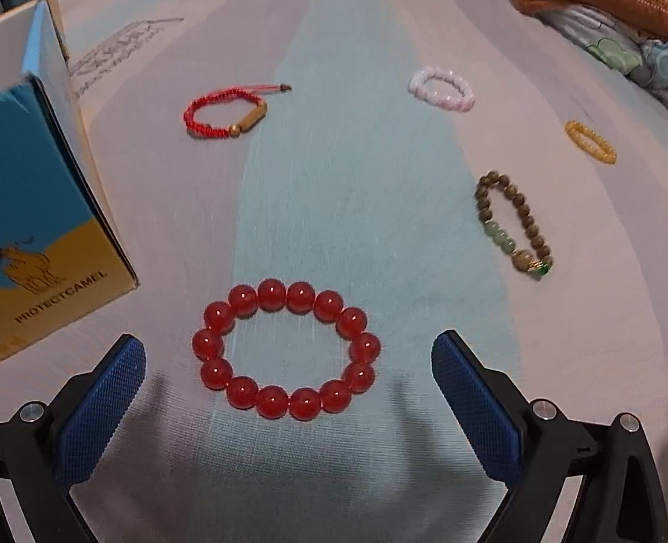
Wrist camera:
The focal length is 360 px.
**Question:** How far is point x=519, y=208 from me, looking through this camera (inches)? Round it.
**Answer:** 8 inches from the camera.

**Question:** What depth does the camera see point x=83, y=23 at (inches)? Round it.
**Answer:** Looks like 16 inches.

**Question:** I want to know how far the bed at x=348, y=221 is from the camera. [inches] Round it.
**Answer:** Close to 8 inches.

